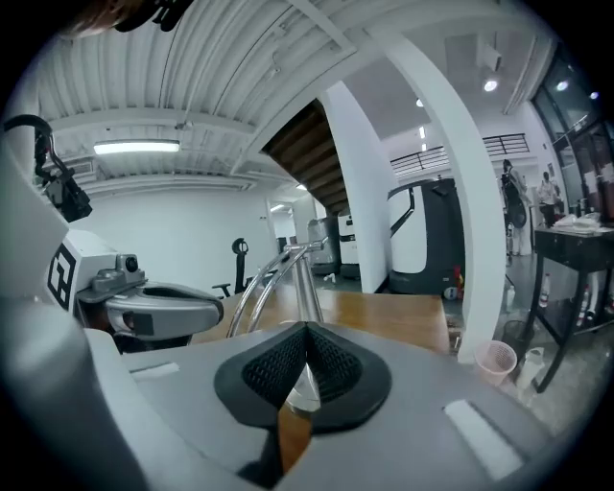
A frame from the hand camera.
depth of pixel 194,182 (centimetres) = 233
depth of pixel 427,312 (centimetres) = 32
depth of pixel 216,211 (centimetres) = 284
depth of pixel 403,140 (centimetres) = 450
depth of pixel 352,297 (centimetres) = 54
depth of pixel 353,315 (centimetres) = 42
